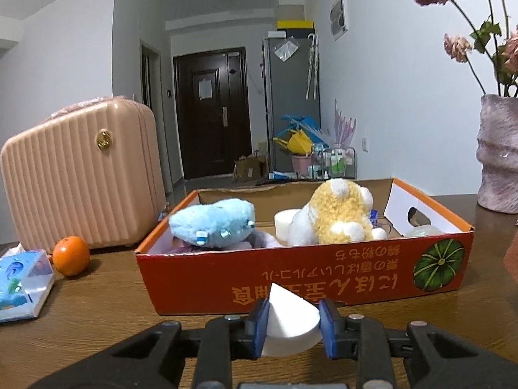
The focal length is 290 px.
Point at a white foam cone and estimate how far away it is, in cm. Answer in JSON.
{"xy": [291, 319], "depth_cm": 14.6}
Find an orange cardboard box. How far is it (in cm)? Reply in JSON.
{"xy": [305, 273], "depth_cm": 24.6}
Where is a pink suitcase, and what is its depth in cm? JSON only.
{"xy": [78, 177], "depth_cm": 34.2}
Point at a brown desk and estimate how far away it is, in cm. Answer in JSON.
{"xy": [104, 316], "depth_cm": 25.5}
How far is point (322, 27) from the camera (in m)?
2.23
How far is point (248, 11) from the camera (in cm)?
336.3
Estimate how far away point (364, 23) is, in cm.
140.2
